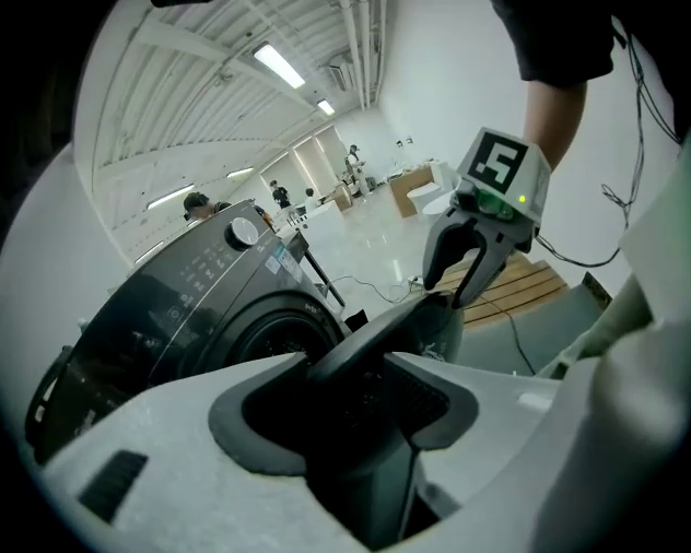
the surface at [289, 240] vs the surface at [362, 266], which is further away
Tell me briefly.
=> The surface at [362, 266] is further away.
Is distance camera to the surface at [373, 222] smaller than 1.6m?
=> no
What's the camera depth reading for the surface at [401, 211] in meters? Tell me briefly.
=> The camera is 2.51m from the surface at [401, 211].
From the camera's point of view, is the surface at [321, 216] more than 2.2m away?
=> yes
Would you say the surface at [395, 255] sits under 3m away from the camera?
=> yes
